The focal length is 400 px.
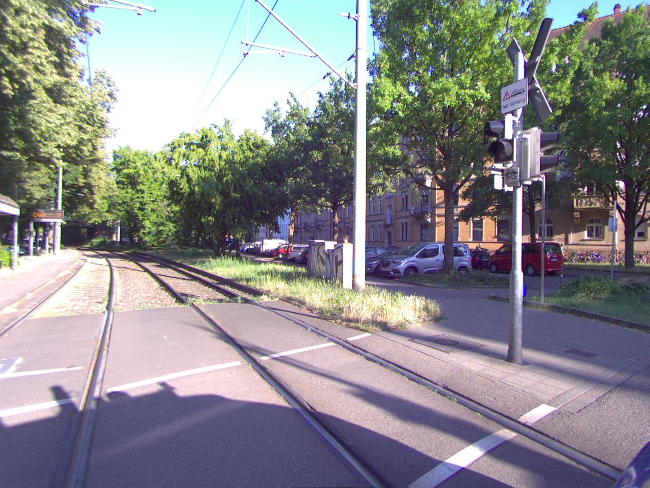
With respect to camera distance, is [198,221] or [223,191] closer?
[223,191]

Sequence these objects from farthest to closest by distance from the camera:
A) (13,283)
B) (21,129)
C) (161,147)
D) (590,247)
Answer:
(590,247), (161,147), (21,129), (13,283)

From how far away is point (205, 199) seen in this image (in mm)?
25743

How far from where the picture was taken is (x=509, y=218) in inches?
1542

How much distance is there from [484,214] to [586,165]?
42.9 feet

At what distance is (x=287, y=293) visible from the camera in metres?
10.4

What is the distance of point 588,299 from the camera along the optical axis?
32.6ft

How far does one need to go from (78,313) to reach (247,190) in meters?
19.1

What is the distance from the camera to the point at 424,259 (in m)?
17.7

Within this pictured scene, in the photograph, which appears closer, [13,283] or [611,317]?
[611,317]

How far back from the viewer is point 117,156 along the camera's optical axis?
49203 millimetres

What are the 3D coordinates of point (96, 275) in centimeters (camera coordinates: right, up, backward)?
(-1069, -144, -1932)

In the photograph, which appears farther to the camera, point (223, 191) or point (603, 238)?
point (603, 238)

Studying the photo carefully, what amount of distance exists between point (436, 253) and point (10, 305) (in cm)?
1485

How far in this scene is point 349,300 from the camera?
845 cm

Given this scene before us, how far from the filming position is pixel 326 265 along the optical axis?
40.4ft

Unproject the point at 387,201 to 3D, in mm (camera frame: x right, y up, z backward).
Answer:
(8168, 5393, -52384)

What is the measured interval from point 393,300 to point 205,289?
8.28m

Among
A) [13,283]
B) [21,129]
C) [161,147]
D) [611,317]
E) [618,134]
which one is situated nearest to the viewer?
[611,317]

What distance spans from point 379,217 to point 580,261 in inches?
1086

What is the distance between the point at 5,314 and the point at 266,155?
76.1 feet

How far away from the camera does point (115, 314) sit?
816cm

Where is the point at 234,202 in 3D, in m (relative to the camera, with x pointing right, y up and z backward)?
(-6.09, 2.69, -27.25)
